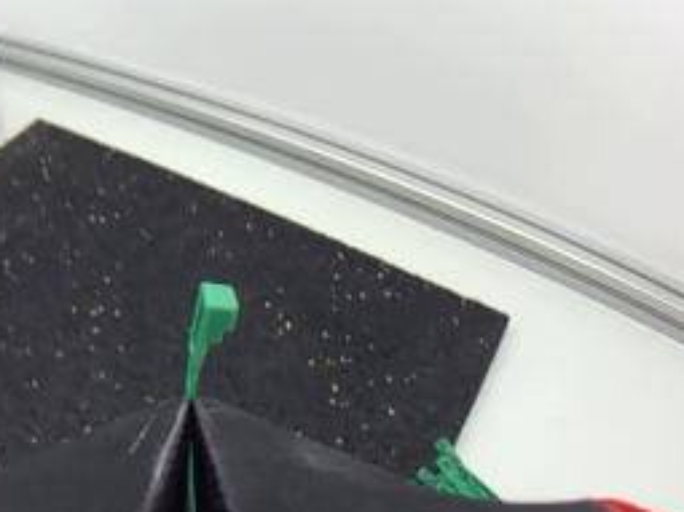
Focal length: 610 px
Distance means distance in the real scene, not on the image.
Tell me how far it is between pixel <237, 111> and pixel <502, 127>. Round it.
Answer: 30 centimeters
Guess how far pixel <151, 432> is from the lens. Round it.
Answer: 8 centimeters
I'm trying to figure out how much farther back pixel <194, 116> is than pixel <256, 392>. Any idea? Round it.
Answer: 23 centimeters
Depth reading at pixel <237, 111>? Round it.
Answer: 69 centimeters
